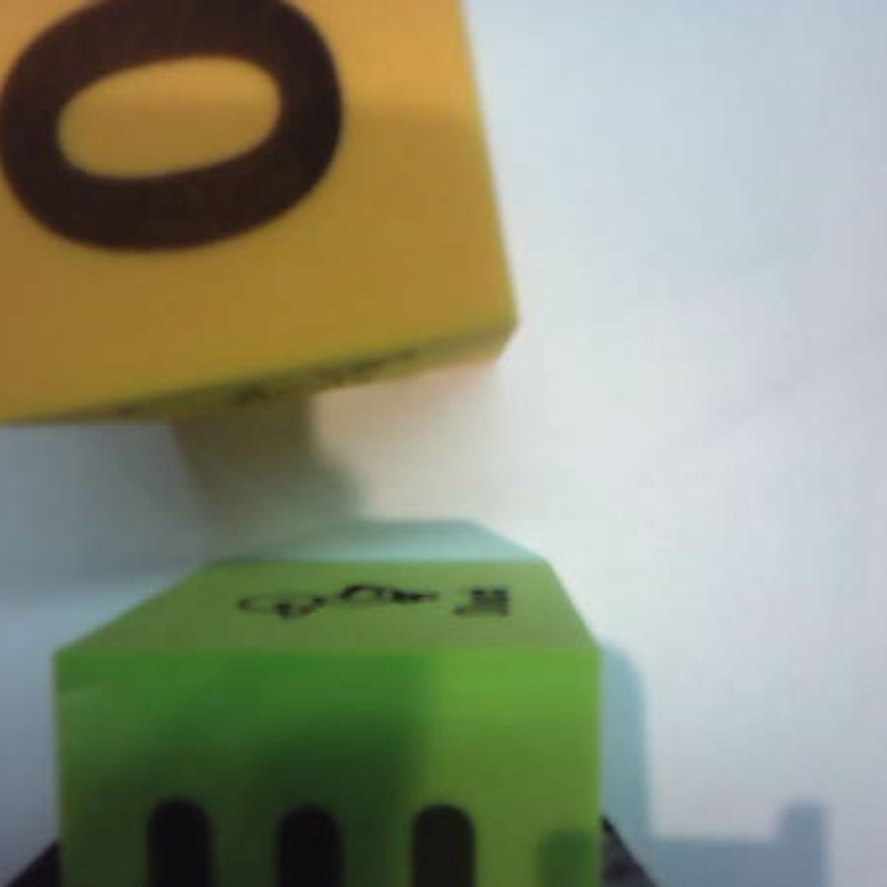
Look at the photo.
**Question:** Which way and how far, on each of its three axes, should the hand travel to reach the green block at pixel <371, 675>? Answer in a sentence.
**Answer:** To land the fingertips on the green block at pixel <371, 675>, translate the gripper 4 millimetres right, 25 millimetres up and 4 millimetres back.

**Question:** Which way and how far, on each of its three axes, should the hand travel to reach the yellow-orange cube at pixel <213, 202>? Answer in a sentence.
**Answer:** To land the fingertips on the yellow-orange cube at pixel <213, 202>, translate the gripper 11 millimetres left, 62 millimetres up and 17 millimetres forward.

